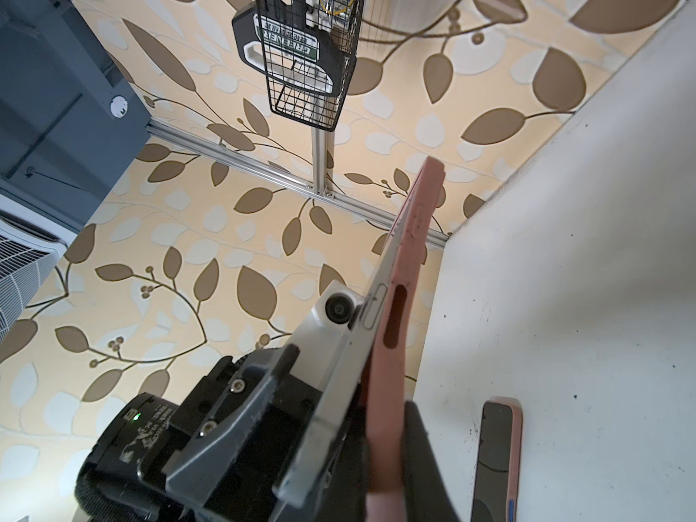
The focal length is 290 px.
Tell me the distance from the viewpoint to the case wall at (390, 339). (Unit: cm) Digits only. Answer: 8.8
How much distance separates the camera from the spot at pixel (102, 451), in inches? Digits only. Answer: 8.1
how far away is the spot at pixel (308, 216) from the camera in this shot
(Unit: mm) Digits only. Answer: 926
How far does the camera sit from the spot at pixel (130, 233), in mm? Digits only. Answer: 864
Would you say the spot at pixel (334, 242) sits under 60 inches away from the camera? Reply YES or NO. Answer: YES
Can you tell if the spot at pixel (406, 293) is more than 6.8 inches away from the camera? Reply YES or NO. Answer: NO
